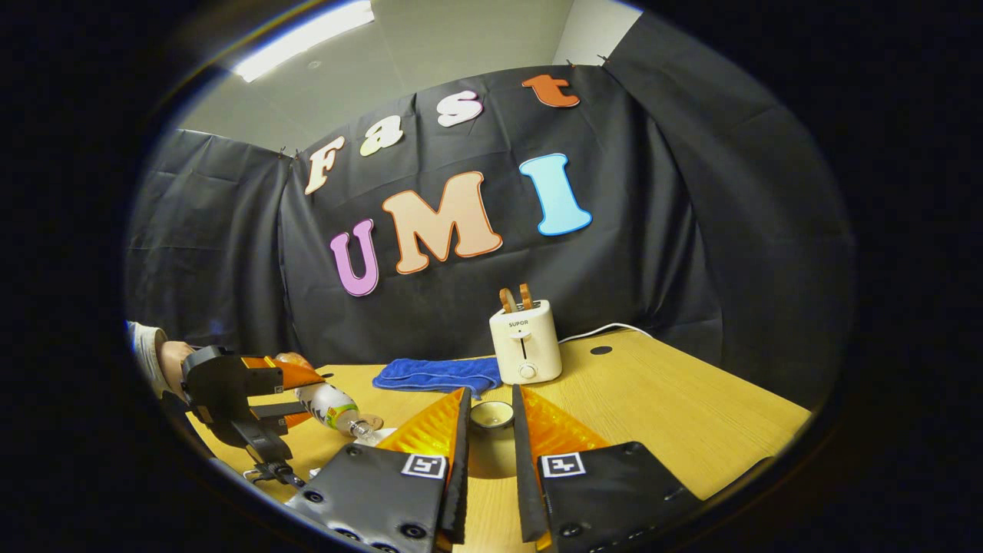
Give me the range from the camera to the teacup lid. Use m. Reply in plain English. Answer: Around 0.121 metres.
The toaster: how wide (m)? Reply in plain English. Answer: Close to 0.123 metres.
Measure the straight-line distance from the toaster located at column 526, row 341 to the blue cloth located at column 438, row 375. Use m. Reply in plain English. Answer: It's about 0.233 metres.
